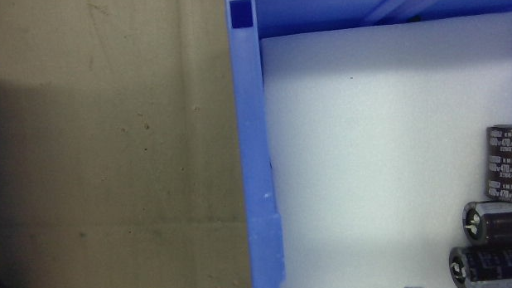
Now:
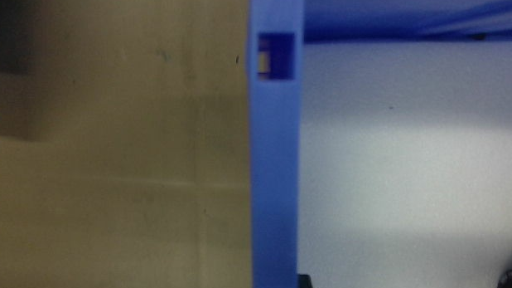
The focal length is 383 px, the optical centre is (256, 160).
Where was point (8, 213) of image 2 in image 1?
out of view
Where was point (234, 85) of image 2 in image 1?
out of view
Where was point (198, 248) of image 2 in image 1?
out of view
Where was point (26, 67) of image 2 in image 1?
out of view
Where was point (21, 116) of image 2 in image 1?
out of view
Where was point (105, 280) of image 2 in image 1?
out of view
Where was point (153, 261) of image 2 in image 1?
out of view
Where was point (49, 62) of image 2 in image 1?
out of view
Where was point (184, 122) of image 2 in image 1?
out of view
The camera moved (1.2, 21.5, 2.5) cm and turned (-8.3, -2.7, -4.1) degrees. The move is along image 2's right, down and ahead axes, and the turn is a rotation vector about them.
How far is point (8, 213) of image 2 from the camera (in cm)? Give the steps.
Match in image 1: out of view, so can't triangulate
Depth ≈ 37.1 cm
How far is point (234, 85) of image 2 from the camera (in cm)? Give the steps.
Match in image 1: out of view, so can't triangulate
Depth ≈ 32.0 cm
